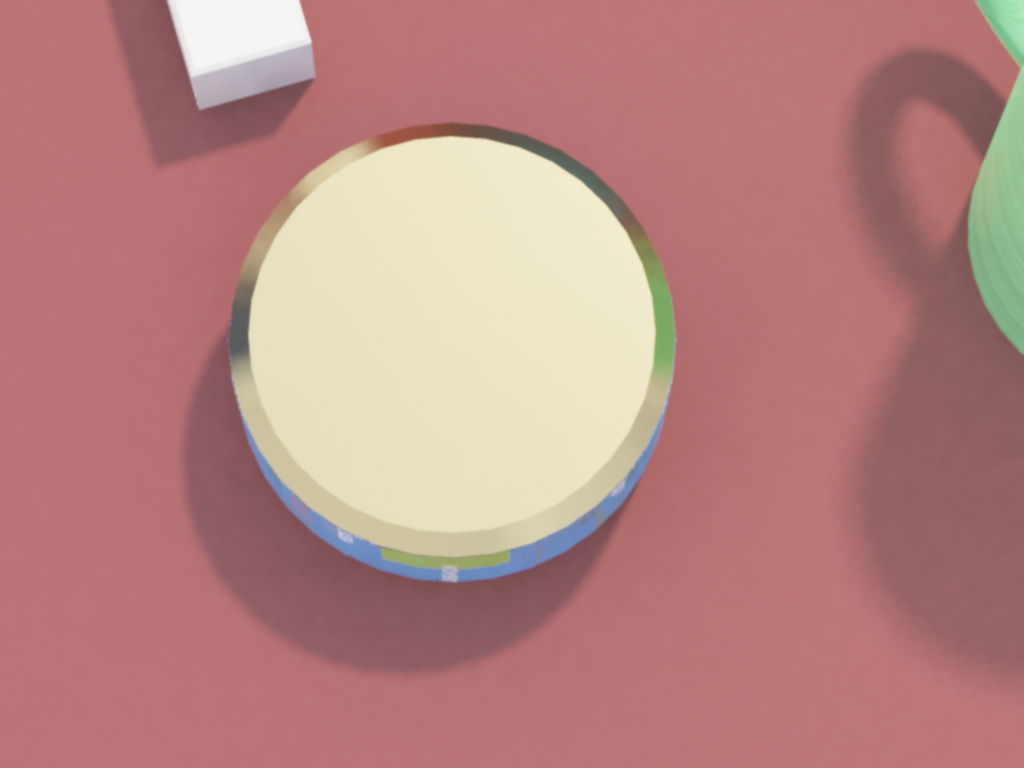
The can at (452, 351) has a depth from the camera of eighty-six centimetres.
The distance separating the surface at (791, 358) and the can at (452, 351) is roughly eight centimetres.
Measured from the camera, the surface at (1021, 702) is eighty-eight centimetres away.
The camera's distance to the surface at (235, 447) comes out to eighty-nine centimetres.
